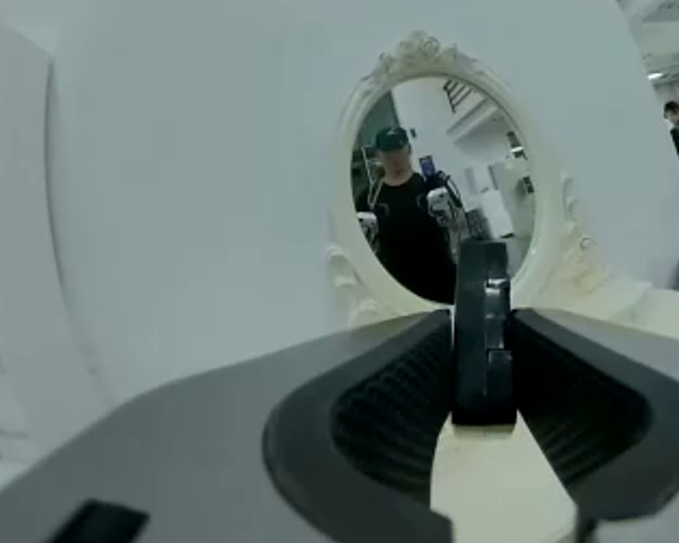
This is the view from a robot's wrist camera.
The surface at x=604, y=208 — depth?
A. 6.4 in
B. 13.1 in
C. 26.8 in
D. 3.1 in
C. 26.8 in
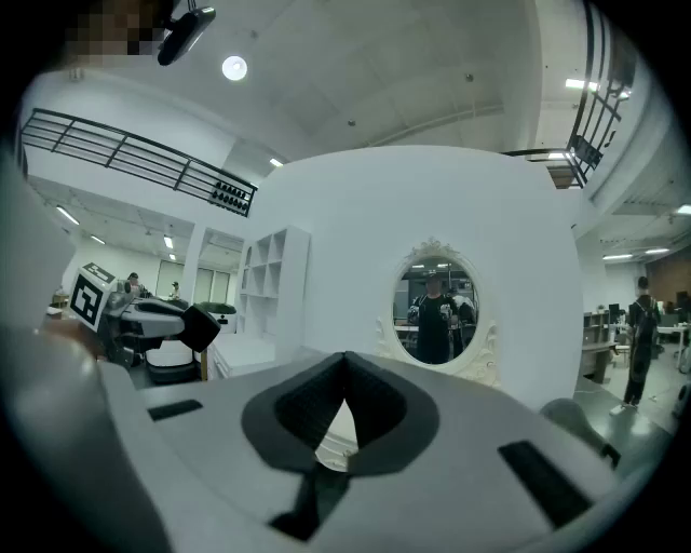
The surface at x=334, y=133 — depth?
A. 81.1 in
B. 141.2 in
B. 141.2 in
